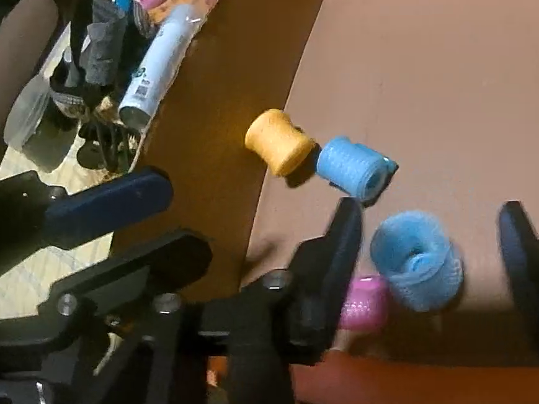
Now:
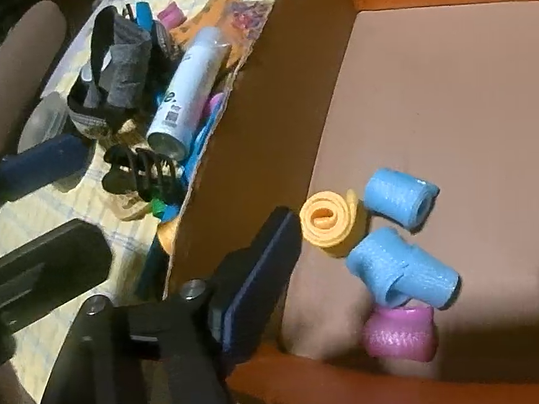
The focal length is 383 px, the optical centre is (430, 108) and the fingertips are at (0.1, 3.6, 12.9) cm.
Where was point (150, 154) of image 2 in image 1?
[120, 128]
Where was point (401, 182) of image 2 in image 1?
[356, 153]
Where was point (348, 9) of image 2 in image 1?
out of view
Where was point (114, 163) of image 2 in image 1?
[87, 138]
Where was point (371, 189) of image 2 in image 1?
[324, 157]
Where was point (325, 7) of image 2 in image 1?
out of view
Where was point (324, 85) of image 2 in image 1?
[290, 57]
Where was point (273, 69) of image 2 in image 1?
[232, 39]
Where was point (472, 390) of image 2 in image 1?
[419, 373]
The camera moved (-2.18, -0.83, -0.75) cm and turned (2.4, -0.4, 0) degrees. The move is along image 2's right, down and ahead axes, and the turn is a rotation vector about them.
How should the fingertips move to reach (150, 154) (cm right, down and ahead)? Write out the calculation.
Match in image 1: (120, 128)
Lens distortion: too large to triangulate
Depth by eye ~ 19.7 cm
Right of the camera ~ -18.0 cm
Down from the camera ~ 2.9 cm
From the fingertips = (right, down, depth) - fingertips = (-18.0, 2.9, 19.7) - (0.1, 3.6, 12.9) = (-18.1, -0.7, 6.8) cm
Between the fingers? no
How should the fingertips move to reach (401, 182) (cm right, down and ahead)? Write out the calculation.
Match in image 1: (356, 153)
Lens distortion: small
With the camera's turn undone = (356, 153) rotated by (-2.4, 0.4, 0) degrees = (358, 169)
Parallax in x = 358 - 401 = -43 px
Pixels from centre = 358 - 430 = -72 px
Depth = (focal length * move right - pixels from centre * move ahead) / parallax = (383 * (-2.18) - (-72) * (-0.75)) / (-43) = (-834.94 - 54) / (-43) = -888.94 / (-43) = 20.7 cm
Right of the camera = (x - centre x) * depth / focal length = (401 - 430) * 20.7 / 383 = -1.6 cm
Down from the camera = (y - centre y) * depth / focal length = (182 - 108) * 20.7 / 383 = 4.0 cm
From the fingertips = (right, down, depth) - fingertips = (-1.6, 4.0, 20.7) - (0.1, 3.6, 12.9) = (-1.7, 0.4, 7.8) cm
Between the fingers? no
